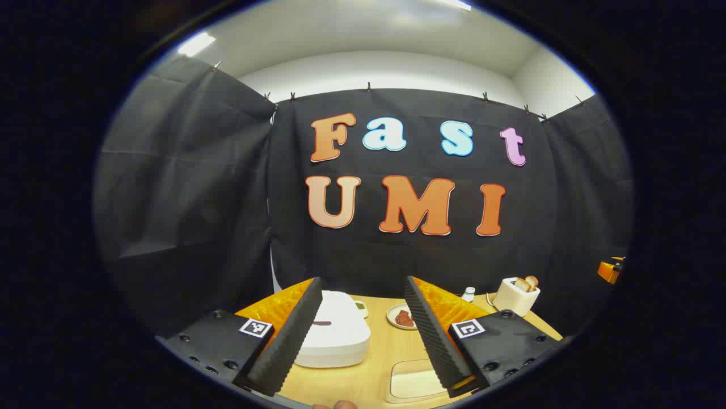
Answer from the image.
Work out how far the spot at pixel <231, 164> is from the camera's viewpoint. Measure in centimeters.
70.3
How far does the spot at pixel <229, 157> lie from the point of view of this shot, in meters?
0.688
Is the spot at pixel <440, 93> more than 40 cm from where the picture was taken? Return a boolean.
True
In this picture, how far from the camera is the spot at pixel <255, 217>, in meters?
0.891
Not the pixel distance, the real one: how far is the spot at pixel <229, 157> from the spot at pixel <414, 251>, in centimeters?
107.1
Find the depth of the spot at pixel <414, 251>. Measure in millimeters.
844
